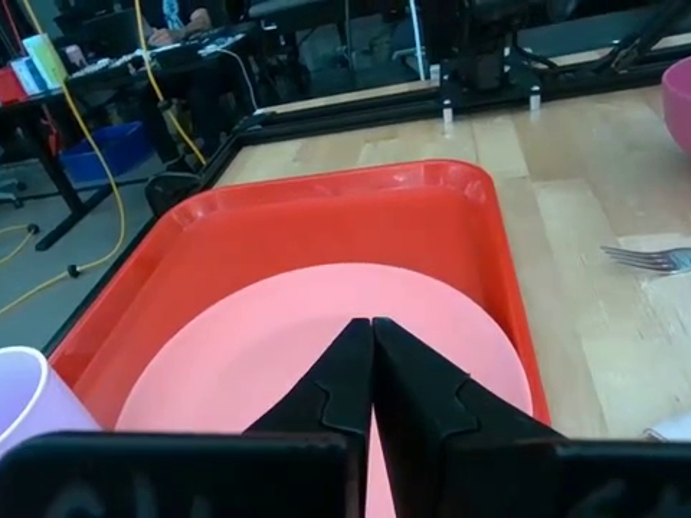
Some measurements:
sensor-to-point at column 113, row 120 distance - 322 cm
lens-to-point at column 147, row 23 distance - 219 cm
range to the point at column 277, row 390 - 31 cm
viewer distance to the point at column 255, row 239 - 48 cm
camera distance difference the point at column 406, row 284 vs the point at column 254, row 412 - 5 cm
